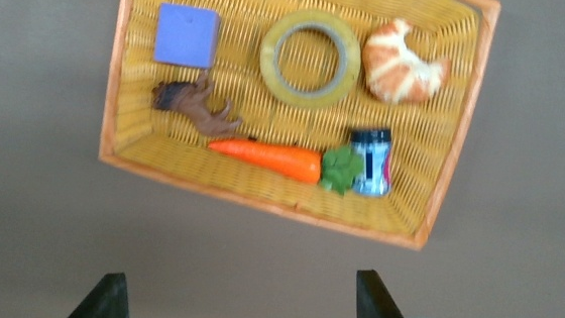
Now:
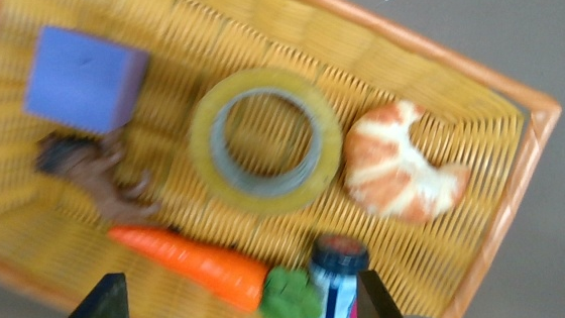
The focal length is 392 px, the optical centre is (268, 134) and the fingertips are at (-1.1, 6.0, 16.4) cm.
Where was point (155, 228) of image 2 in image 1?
[239, 138]
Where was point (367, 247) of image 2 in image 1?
[388, 126]
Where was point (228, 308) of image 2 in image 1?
[299, 185]
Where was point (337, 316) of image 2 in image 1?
[374, 173]
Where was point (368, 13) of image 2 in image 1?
out of view
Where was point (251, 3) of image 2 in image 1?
out of view
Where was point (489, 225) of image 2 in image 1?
[467, 92]
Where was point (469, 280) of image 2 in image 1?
[460, 130]
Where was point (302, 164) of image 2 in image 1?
[335, 74]
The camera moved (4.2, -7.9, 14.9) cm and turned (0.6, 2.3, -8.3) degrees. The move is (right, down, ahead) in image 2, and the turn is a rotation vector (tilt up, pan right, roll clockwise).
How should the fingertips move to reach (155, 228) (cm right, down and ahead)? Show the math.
In image 1: (239, 138)
Lens distortion: small
Corrected for the turn = (239, 138) rotated by (-0.6, -2.3, 8.3) degrees = (223, 137)
Disparity in y = 137 - 228 = -91 px
Pixels from centre = 137 - 134 = 3 px
Depth = (focal length * move down - pixels from centre * move ahead) / disparity = (392 * (-7.9) - 3 * 14.9) / (-91) = (-3096.8 - 44.7) / (-91) = -3141.5 / (-91) = 34.5 cm
Right of the camera = (x - centre x) * depth / focal length = (155 - 268) * 34.5 / 392 = -9.9 cm
Down from the camera = (y - centre y) * depth / focal length = (228 - 134) * 34.5 / 392 = 8.3 cm
Offset = (right, down, depth) - fingertips = (-9.9, 8.3, 34.5) - (-1.1, 6.0, 16.4) = (-8.8, 2.3, 18.1) cm
Would closing now pinch that exact spot? no
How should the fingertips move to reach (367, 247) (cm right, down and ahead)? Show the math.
In image 1: (388, 126)
Lens distortion: small
Corrected for the turn = (388, 126) rotated by (-0.6, -2.3, 8.3) degrees = (371, 146)
Disparity in y = 146 - 247 = -101 px
Pixels from centre = 146 - 134 = 12 px
Depth = (focal length * move down - pixels from centre * move ahead) / disparity = (392 * (-7.9) - 12 * 14.9) / (-101) = (-3096.8 - 178.8) / (-101) = -3275.6 / (-101) = 32.4 cm
Right of the camera = (x - centre x) * depth / focal length = (367 - 268) * 32.4 / 392 = 8.2 cm
Down from the camera = (y - centre y) * depth / focal length = (247 - 134) * 32.4 / 392 = 9.3 cm
Offset = (right, down, depth) - fingertips = (8.2, 9.3, 32.4) - (-1.1, 6.0, 16.4) = (9.3, 3.3, 16.0) cm
Would closing now pinch that exact spot? no
